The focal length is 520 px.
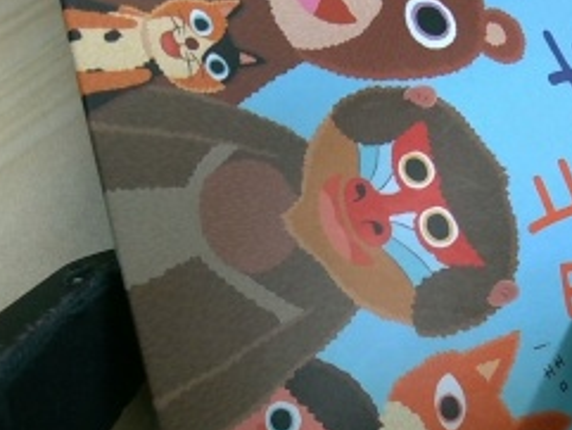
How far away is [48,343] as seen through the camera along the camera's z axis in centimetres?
6.4

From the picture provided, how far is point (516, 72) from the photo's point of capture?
9.8 centimetres

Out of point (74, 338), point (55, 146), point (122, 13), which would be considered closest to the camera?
point (74, 338)

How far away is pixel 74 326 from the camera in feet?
0.229

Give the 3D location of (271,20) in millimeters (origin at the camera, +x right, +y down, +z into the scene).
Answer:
(-2, -35, 93)

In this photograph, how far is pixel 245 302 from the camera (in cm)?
7.8

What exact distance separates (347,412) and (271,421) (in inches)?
0.45

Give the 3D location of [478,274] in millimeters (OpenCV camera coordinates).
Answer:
(33, 10, 85)

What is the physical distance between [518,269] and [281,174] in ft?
0.146

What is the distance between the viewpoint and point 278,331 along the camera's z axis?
0.078m

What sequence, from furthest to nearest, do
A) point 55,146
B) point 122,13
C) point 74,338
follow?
point 55,146
point 122,13
point 74,338

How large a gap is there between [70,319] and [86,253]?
1.87 inches

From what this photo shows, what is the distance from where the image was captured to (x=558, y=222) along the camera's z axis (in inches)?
3.53

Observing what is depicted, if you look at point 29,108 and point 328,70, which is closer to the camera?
point 328,70

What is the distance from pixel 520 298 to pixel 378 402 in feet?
0.102

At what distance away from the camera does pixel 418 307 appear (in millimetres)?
82

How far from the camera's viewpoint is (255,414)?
74mm

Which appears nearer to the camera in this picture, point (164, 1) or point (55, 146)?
point (164, 1)

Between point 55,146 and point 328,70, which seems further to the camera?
point 55,146

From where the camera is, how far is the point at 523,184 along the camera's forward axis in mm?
91

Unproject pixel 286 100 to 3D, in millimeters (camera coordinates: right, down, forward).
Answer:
(0, -19, 89)

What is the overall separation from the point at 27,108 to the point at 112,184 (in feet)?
0.194

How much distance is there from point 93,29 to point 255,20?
2.6 cm
